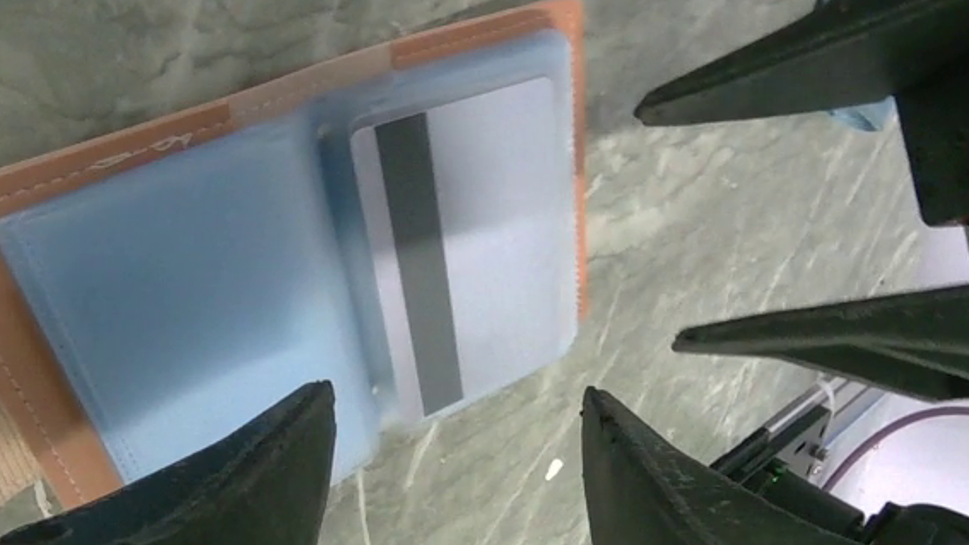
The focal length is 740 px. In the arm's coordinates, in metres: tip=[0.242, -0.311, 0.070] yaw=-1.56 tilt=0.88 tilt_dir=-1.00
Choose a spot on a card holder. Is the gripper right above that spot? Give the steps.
Card holder: at (325, 228)
Going straight down, the gripper lands at: (337, 331)
Error right in the picture: about -0.001 m
Error up in the picture: about 0.026 m
Picture right, in the arm's axes = (cos(yaw), sin(yaw)) = (cos(-1.56), sin(-1.56)) = (0.011, -1.000)
Picture up, in the arm's axes = (-sin(yaw), cos(yaw)) = (1.000, 0.011)
Move = error right * picture right + error up * picture up = -0.001 * (0.011, -1.000) + 0.026 * (1.000, 0.011) = (0.026, 0.001) m
New position = tip + move = (0.242, -0.311) + (0.026, 0.001) = (0.268, -0.310) m
Length of the move = sqrt(0.026^2 + 0.001^2) = 0.026 m
Lined up (within 0.02 m)? 0.026 >= 0.02, so no
